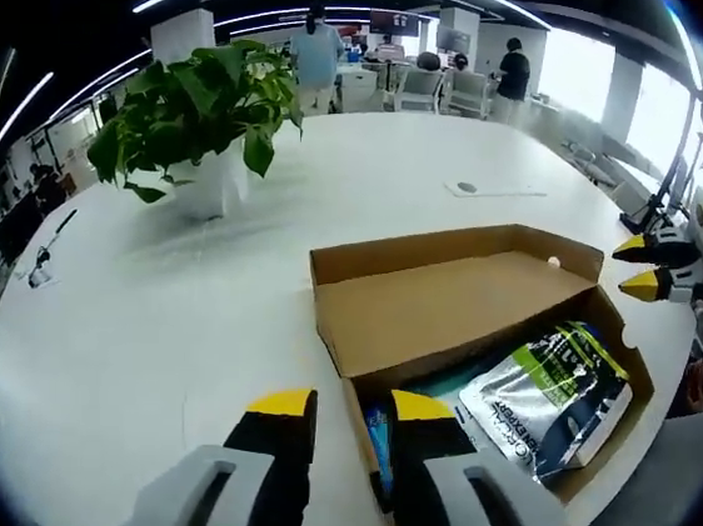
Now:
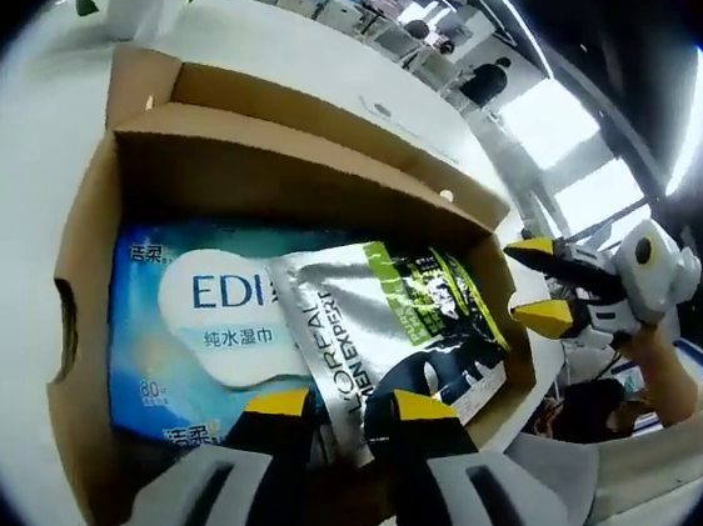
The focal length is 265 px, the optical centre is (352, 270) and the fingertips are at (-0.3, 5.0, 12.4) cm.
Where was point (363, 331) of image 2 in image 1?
[527, 414]
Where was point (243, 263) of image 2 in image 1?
[444, 402]
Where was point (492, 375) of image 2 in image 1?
[617, 402]
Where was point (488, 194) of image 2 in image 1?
[583, 248]
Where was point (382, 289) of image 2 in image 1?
[532, 380]
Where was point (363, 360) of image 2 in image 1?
[530, 432]
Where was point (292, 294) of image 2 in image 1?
[480, 409]
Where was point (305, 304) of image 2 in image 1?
[489, 412]
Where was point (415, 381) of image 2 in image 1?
[564, 432]
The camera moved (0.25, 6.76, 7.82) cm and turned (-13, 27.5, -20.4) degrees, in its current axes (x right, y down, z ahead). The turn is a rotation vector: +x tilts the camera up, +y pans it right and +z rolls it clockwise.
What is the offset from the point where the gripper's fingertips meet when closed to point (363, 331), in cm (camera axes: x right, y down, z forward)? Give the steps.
Same point in image 1: (527, 414)
Lens distortion: too large to triangulate
Estimated depth ~ 13.9 cm
Right of the camera = (x - centre x) * depth / focal length = (363 - 352) * 13.9 / 265 = 0.6 cm
Down from the camera = (y - centre y) * depth / focal length = (331 - 270) * 13.9 / 265 = 3.2 cm
From the fingertips = (right, down, depth) - fingertips = (0.6, 3.2, 13.9) - (-0.3, 5.0, 12.4) = (0.9, -1.8, 1.5) cm
Between the fingers? maybe
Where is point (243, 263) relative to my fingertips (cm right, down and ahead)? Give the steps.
Same point in image 1: (444, 402)
Lens distortion: too large to triangulate
Estimated depth ~ 13.2 cm
Right of the camera ~ -5.8 cm
Down from the camera ~ -0.4 cm
From the fingertips = (right, down, depth) - fingertips = (-5.8, -0.4, 13.2) - (-0.3, 5.0, 12.4) = (-5.5, -5.4, 0.8) cm
Between the fingers? no
